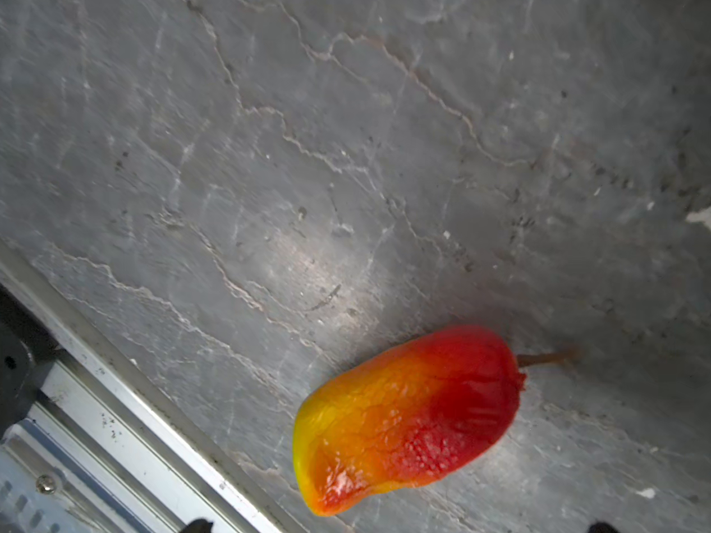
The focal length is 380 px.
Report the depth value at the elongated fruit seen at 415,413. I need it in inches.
4.3 in

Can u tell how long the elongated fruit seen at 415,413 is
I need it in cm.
7.7 cm

